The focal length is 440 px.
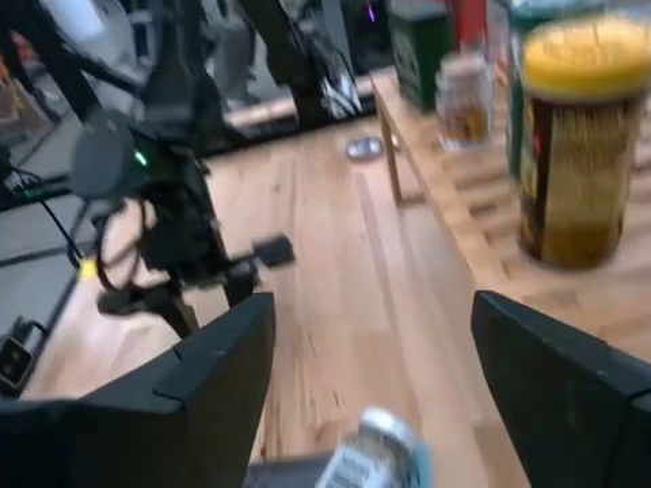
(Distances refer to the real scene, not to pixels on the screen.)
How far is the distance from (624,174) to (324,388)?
0.970 feet

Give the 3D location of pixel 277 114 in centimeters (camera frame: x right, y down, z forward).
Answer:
(-9.3, -25.1, 85.6)

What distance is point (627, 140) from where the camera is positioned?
0.17m

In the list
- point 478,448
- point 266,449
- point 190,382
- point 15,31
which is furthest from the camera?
point 15,31

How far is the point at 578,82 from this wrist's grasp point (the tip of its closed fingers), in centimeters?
12.0

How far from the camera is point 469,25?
0.39m

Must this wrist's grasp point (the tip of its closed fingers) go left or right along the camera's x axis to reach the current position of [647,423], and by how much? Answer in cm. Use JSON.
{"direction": "right", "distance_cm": 2.9}

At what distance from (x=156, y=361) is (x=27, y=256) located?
2.75 metres

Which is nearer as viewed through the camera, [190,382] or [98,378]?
[190,382]

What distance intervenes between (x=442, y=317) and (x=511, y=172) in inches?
7.38

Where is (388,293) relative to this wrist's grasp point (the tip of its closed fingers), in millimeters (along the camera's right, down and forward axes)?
(55, 34, 355)

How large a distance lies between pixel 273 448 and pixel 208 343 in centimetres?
32.7

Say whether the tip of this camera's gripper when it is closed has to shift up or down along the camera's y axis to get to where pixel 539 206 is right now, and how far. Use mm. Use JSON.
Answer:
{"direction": "up", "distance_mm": 36}

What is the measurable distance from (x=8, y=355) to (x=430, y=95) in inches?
20.22

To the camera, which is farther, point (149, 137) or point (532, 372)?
point (149, 137)

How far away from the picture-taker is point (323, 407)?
15.07 inches

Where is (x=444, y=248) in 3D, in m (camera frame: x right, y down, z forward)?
(0.133, 0.005, 0.494)

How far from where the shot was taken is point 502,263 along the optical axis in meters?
0.24

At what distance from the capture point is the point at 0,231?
8.783 ft

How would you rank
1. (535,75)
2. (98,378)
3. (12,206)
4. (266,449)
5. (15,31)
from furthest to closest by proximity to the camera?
(12,206), (15,31), (98,378), (266,449), (535,75)

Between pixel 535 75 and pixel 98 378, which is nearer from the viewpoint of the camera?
pixel 535 75

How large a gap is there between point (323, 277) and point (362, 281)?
4.7 centimetres

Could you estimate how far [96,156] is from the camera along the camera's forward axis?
1.155ft

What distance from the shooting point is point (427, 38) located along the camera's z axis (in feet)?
1.12

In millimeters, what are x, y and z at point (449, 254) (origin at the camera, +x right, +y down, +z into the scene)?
(137, 11, 486)

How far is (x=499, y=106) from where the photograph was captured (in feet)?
1.16

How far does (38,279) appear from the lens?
214.4 centimetres
